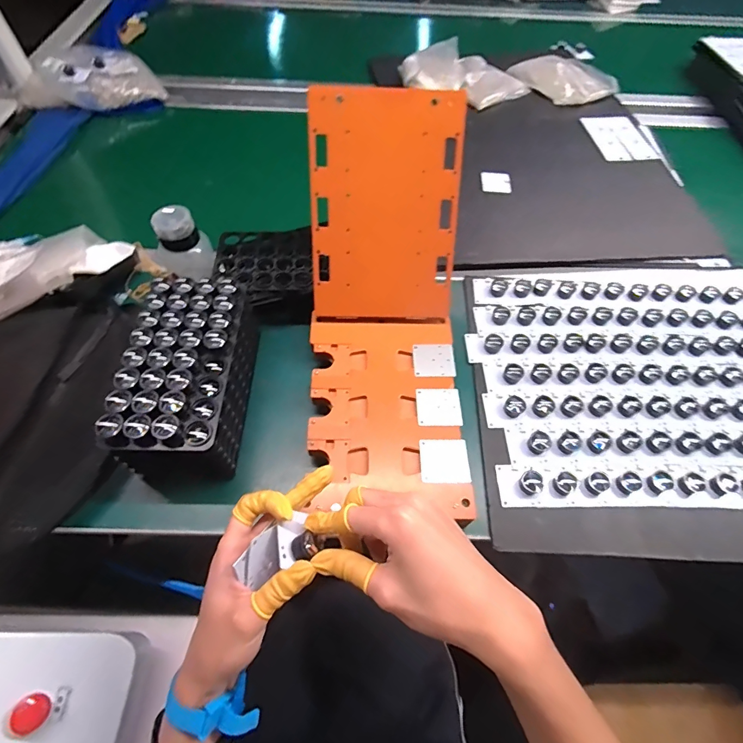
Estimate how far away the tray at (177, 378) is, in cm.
43.2
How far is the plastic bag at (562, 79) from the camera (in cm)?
86.8
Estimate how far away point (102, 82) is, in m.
0.770
